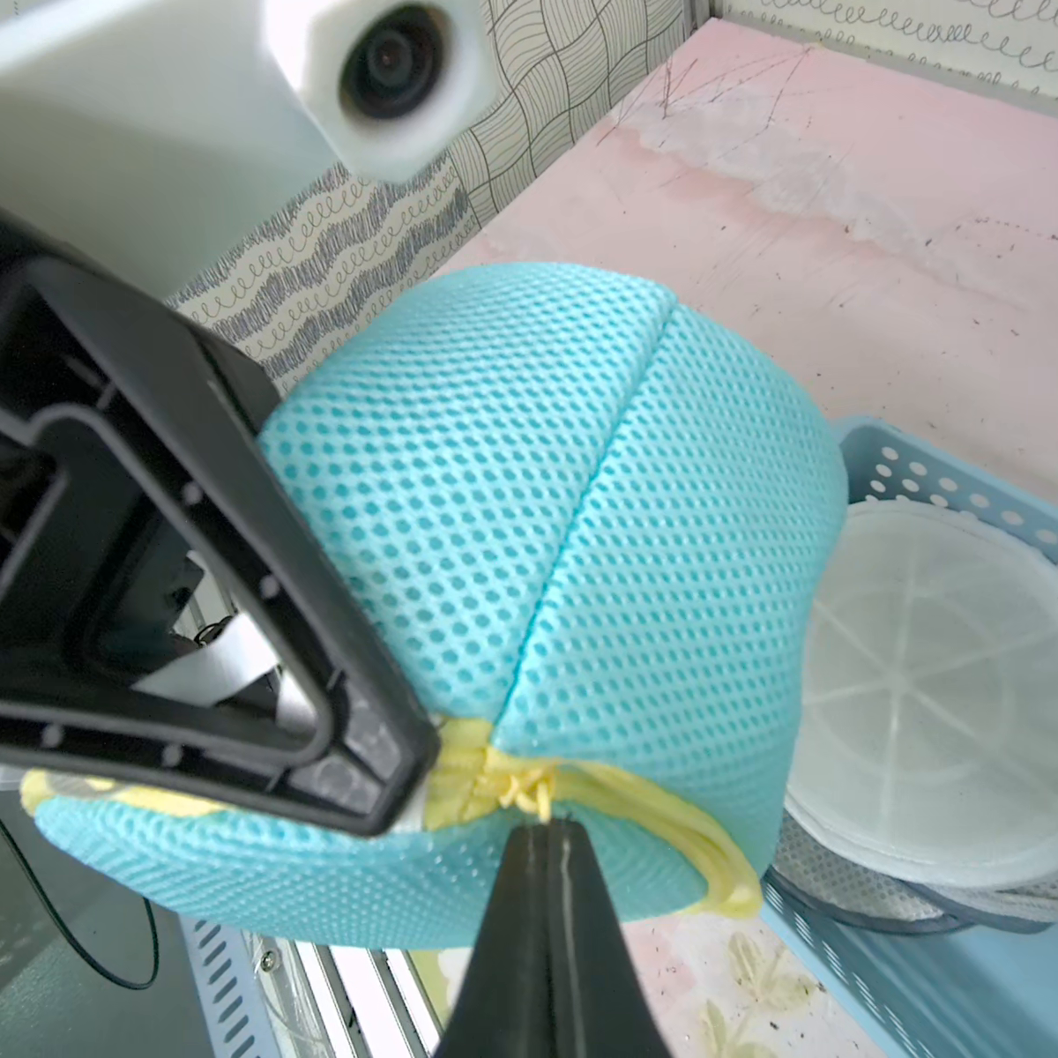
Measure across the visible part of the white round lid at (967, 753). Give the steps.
Physical size ~ 15.3 cm
Edge pixels: (951, 884), (995, 529)
Size in pixels = sqrt((995 - 951)**2 + (884 - 529)**2) = 358 px
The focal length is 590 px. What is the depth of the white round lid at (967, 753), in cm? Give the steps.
Distance = focal length * physical size / size in pixels = 590 * 15.3 / 358 = 25.2 cm
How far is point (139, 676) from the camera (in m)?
0.10
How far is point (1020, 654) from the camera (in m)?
0.28
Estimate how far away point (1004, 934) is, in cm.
27.5
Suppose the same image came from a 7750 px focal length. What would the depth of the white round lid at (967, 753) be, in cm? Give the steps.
Distance = focal length * physical size / size in pixels = 7750 * 15.3 / 358 = 331.2 cm
